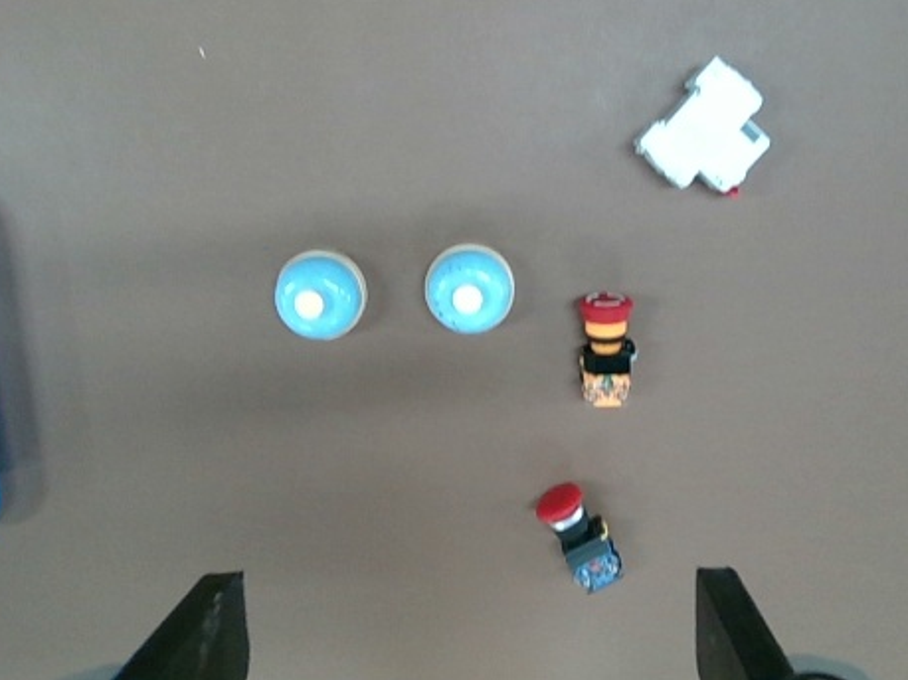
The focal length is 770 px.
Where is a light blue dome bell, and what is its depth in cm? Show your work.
Location: (321, 293)
Opposite edges: (275, 295), (364, 295)
Span in pixels = 364 - 275 = 89 px
Physical span ~ 6.0 cm
Depth = focal length * physical span / span in pixels = 770 * 6.0 / 89 = 51.9 cm
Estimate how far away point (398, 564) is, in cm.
60.3
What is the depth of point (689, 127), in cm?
49.9
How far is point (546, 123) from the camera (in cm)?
53.1
